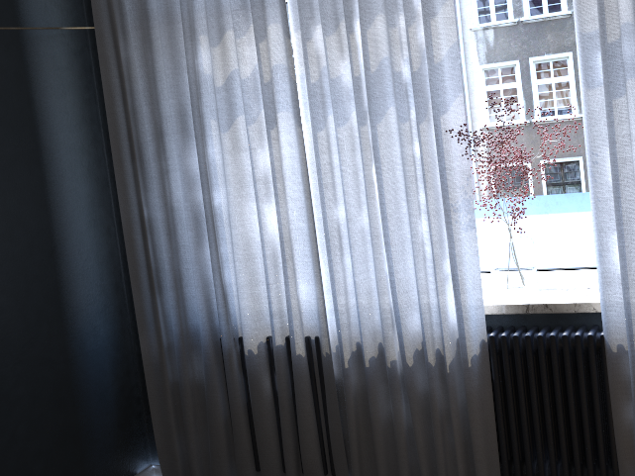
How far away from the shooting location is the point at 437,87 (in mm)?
3157

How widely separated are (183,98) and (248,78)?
0.34 meters

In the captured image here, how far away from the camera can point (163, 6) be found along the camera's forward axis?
12.0 ft

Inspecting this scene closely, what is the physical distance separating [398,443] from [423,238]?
2.70 feet

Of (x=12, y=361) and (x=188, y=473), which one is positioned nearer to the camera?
(x=12, y=361)

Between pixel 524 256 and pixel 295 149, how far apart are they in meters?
1.00

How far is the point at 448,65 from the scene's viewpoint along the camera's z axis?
10.4 feet

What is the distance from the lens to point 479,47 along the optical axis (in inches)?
137

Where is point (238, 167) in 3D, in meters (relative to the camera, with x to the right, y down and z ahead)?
(-0.33, -0.29, 3.66)

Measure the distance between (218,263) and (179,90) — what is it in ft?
2.45

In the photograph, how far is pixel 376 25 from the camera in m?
3.26

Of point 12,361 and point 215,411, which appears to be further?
point 215,411

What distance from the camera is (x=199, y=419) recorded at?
157 inches

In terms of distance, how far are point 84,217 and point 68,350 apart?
0.59m

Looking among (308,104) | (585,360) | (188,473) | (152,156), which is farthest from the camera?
(188,473)

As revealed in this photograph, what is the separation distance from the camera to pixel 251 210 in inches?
145

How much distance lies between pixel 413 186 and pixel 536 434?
40.9 inches

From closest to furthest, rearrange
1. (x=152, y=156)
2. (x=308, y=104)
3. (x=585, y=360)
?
1. (x=585, y=360)
2. (x=308, y=104)
3. (x=152, y=156)

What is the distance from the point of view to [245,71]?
3.56m

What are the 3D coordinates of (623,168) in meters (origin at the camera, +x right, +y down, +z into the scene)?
(1.04, -0.23, 2.90)

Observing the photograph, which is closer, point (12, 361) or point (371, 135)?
point (371, 135)

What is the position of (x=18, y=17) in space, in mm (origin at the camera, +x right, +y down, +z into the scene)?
(-1242, -921, 3723)

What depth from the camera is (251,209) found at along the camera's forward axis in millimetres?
3691
